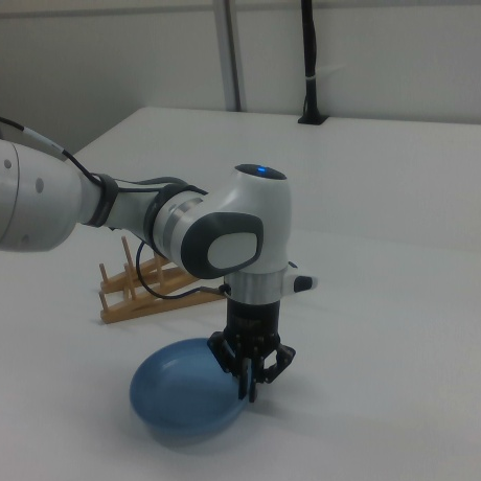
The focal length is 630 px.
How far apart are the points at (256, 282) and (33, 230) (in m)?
0.320
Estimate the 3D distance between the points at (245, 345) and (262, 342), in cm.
2.8
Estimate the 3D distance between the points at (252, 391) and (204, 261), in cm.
27.5
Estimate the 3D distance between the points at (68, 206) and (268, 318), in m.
0.346
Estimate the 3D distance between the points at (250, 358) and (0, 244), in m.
0.427
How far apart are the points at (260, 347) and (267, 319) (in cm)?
5.5
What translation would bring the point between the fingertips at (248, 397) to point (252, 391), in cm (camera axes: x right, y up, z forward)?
0.5, 1.4, -2.1
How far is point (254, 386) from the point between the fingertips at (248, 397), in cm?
3.2
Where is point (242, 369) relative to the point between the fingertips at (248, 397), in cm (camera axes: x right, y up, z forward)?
-1.1, 4.8, -3.1
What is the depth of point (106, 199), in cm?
78.3
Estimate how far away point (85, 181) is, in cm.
74.5
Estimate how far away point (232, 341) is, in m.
0.916
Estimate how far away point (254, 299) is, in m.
0.842
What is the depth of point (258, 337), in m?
0.874
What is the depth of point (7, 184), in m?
0.592
